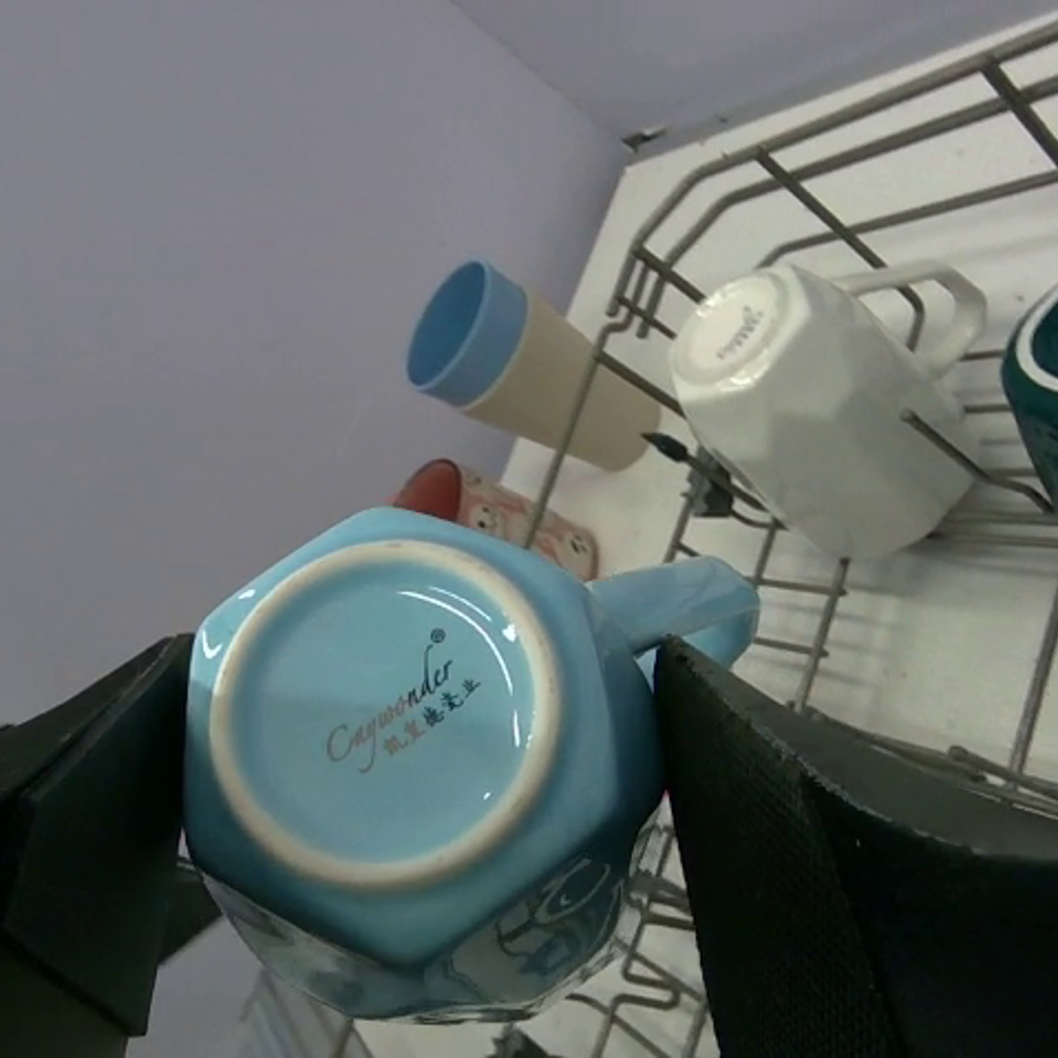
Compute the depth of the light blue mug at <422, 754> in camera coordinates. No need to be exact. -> ~11 centimeters
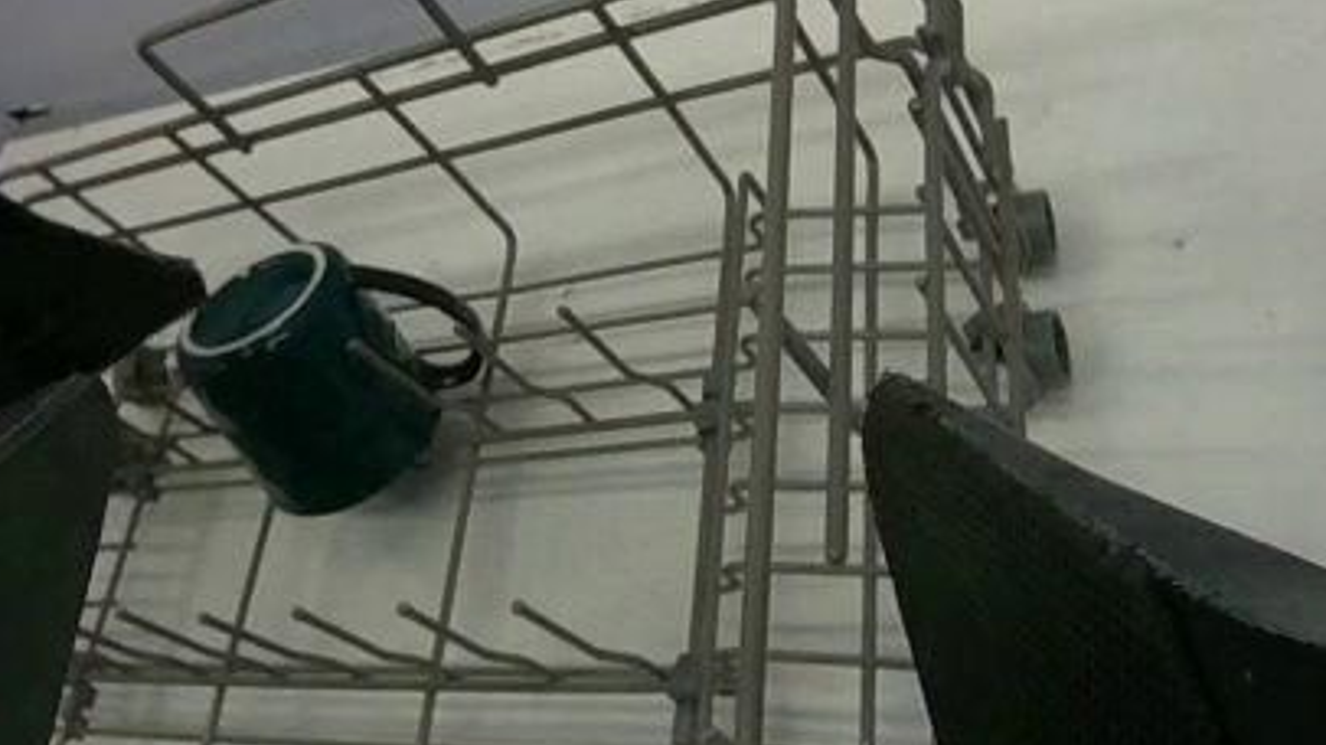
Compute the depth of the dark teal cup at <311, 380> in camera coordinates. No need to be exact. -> ~51 centimeters
